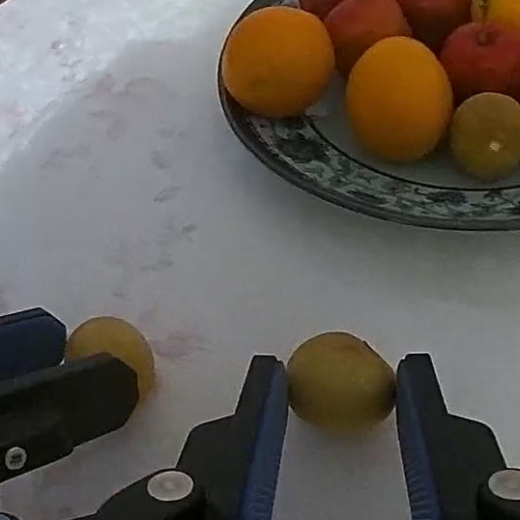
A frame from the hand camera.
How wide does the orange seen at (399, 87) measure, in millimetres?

31 millimetres.

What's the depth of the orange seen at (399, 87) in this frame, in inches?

6 inches.

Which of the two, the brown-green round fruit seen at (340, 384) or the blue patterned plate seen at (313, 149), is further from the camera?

The blue patterned plate.

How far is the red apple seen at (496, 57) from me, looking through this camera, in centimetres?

17 centimetres.

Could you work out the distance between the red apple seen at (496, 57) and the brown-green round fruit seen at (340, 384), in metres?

0.10 metres.

